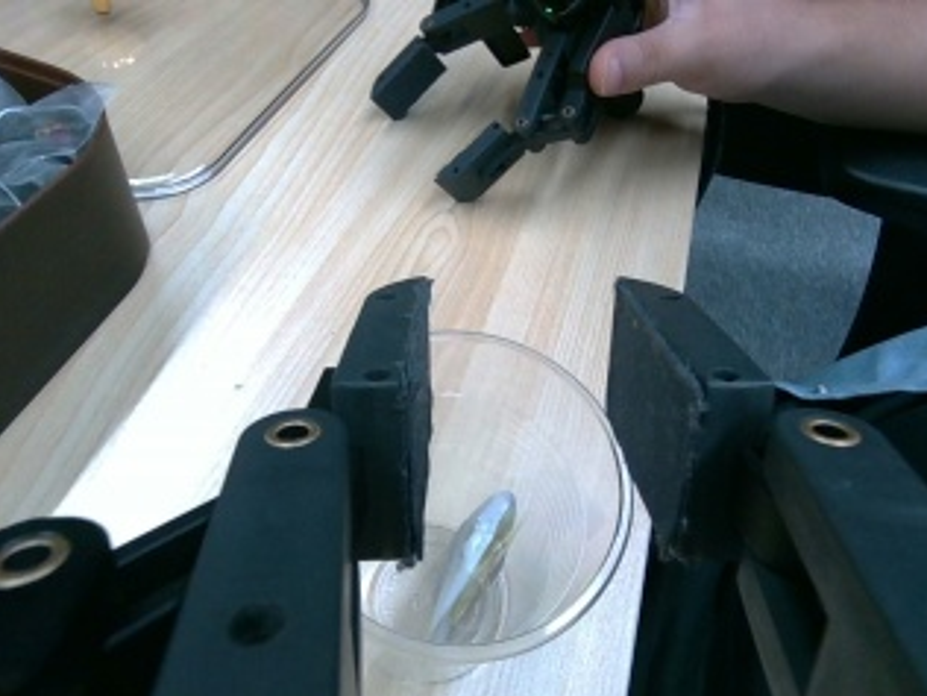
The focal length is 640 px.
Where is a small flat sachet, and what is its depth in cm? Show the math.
Location: (473, 562)
Edge pixels: (448, 550), (498, 575)
Apparent size = sqrt((498 - 448)**2 + (575 - 550)**2) = 56 px
Physical size ~ 1.8 cm
Depth = focal length * physical size / apparent size = 640 * 1.8 / 56 = 20.6 cm
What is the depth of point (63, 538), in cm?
6.0
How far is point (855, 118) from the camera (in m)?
0.33
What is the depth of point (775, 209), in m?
1.38
